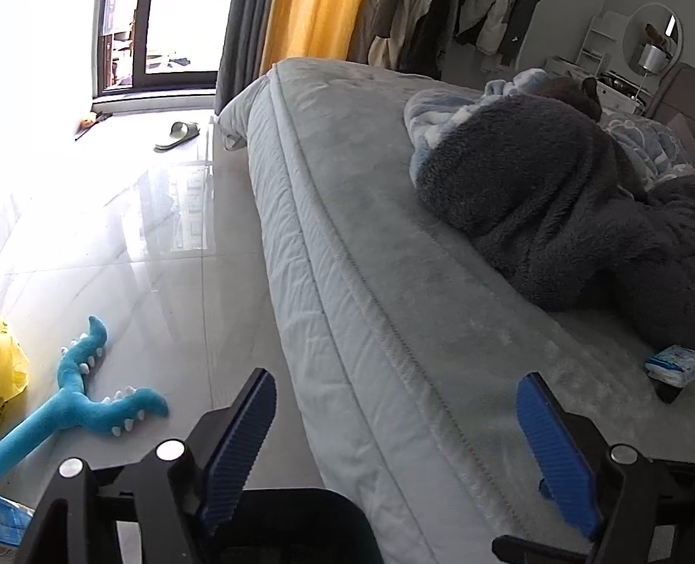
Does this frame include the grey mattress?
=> yes
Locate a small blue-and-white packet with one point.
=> (679, 362)
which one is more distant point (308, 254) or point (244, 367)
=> point (244, 367)
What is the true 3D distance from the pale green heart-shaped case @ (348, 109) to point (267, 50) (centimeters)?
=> not found
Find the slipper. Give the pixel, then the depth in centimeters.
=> (179, 133), 140.3 cm
